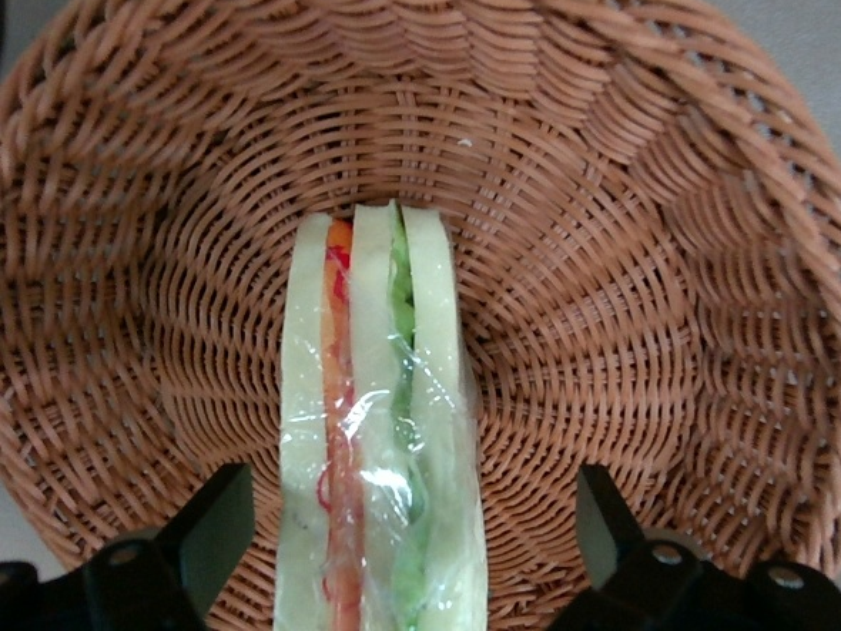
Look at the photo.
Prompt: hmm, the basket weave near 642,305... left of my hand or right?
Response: Right

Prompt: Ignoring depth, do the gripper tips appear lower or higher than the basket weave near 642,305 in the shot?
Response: Lower

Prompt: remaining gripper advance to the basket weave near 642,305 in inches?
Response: ~1.3 in

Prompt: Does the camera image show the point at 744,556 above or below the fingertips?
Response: Below

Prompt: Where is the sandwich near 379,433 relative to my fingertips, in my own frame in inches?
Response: 0.3 in to the left / 0.8 in up / 0.7 in back

